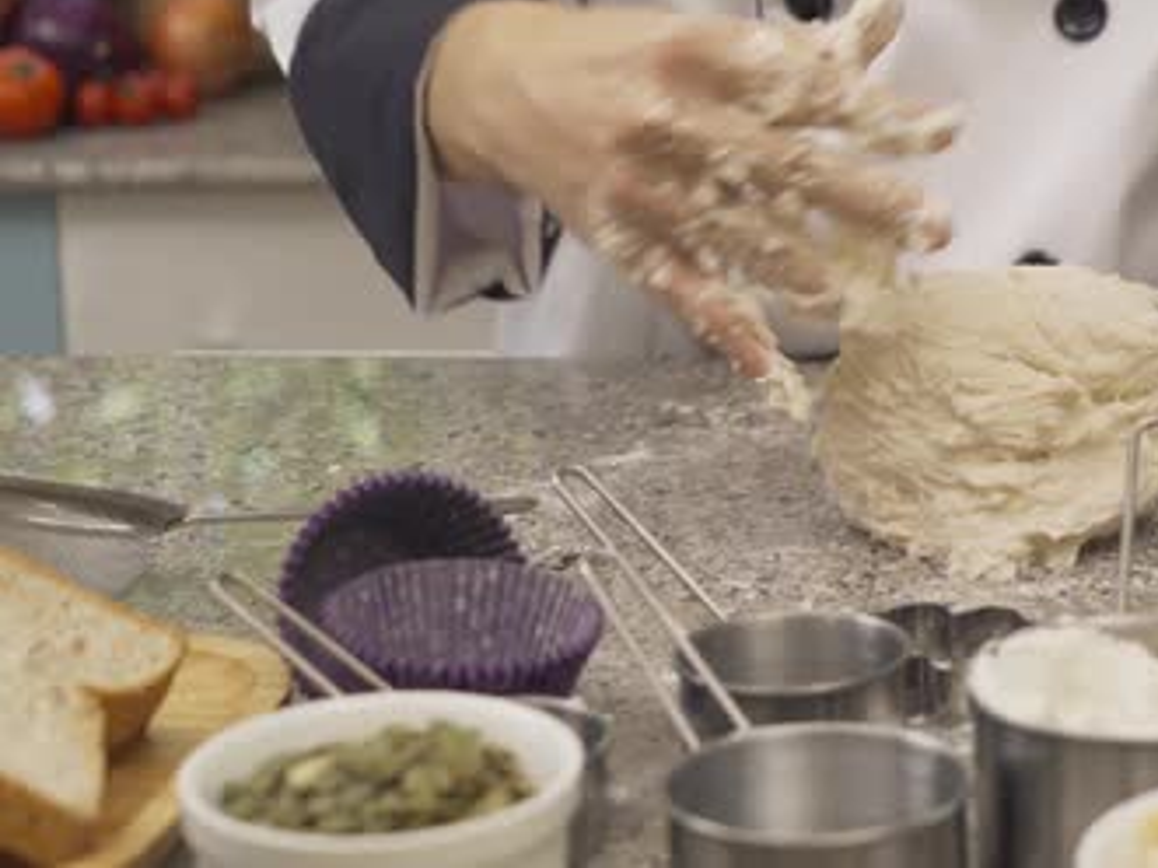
* **the metal measuring cup at pixel [771, 649] depth from viewpoint (cm):** 142
* **the ball of dough depth (cm):** 159
* **the point at [764, 684] distance to camera (cm):** 141
* **less depth (the point at [1072, 701] vs the point at [246, 565]):** point at [1072, 701]
* **lens-to-point at [900, 306] distance (cm):** 162
* **Distance (the metal measuring cup at pixel [771, 649], the ball of dough at pixel [1005, 411]) (cm):** 20
